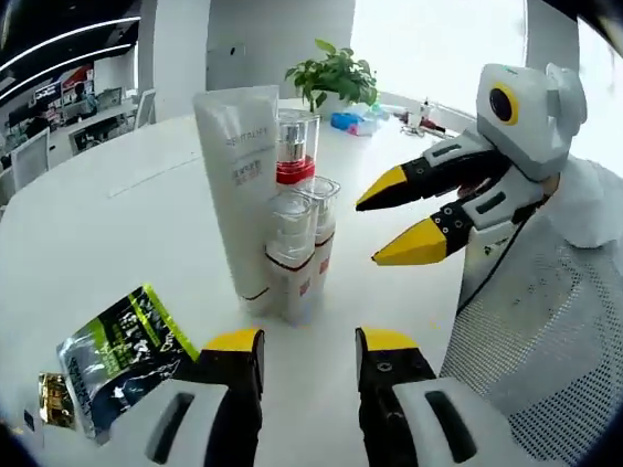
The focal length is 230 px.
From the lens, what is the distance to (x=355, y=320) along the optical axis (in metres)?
0.218

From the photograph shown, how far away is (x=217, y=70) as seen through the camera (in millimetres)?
2742

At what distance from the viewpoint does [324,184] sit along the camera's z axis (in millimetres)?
168

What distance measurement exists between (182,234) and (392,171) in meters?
0.269

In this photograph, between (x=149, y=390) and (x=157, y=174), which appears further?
(x=157, y=174)

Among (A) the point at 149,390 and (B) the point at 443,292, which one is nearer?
(A) the point at 149,390

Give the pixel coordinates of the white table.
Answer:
[85, 234]

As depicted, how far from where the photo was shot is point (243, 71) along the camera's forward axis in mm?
2589

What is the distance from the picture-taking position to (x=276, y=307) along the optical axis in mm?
205

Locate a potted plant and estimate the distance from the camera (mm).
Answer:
[334, 74], 763 mm

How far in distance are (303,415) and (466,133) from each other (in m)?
0.266

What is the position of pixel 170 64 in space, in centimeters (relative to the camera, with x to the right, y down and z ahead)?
(-162.1, -191.0, 178.7)

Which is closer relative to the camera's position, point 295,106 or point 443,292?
point 443,292

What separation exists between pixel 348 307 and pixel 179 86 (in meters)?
3.032

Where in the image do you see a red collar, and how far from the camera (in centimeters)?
(296,171), 16.3 centimeters

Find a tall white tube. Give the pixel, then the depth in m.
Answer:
(234,184), 0.123 m

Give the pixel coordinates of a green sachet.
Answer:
[125,353]

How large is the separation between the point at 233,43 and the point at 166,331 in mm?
3699

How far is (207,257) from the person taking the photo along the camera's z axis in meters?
0.261

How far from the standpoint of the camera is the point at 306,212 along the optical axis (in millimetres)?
142

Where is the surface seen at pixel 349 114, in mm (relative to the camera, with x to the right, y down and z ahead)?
(139, -430, 762)

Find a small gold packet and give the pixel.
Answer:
[50,396]

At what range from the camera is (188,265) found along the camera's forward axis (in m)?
0.247
